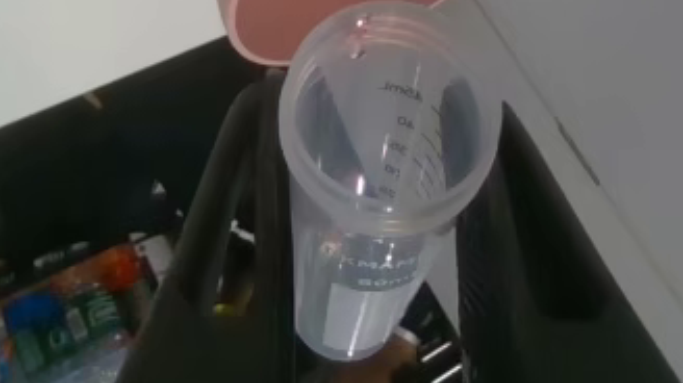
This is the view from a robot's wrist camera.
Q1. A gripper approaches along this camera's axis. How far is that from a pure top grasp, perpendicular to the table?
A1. 82 degrees

